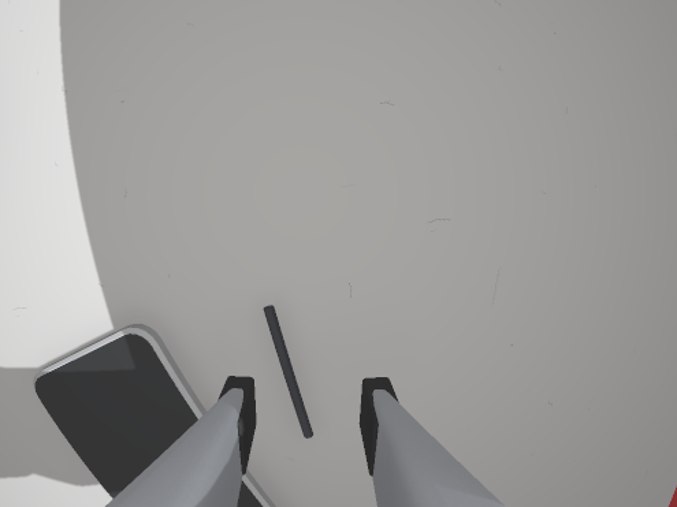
The distance of pixel [590, 392] from the phone near [140, 418] is about 8 in.
Pixel [676, 268] and the phone near [140, 418] differ in depth, and the closer of them is the phone near [140, 418].
By my estimate, pixel [498, 369] is 6 in from the camera.
Out of pixel [157, 161] and pixel [590, 392], closest to the camera is pixel [157, 161].
